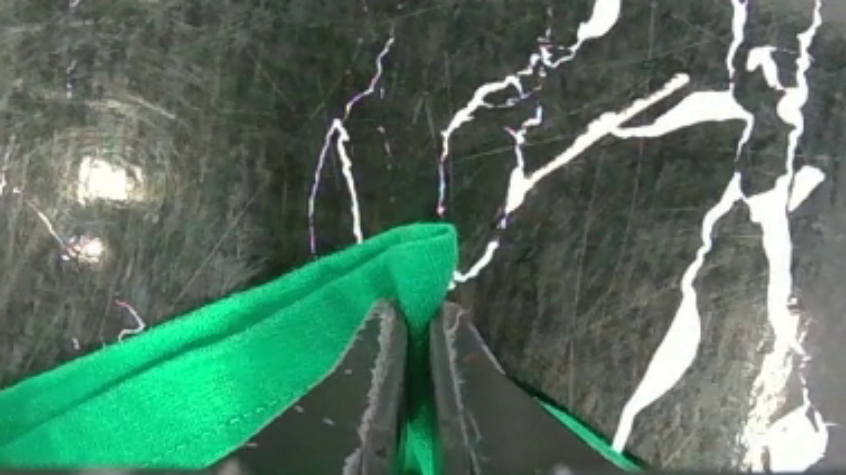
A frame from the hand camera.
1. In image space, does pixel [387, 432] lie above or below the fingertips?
below
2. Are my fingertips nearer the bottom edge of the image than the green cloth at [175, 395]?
no
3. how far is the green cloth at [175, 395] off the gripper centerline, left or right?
4.3 centimeters left
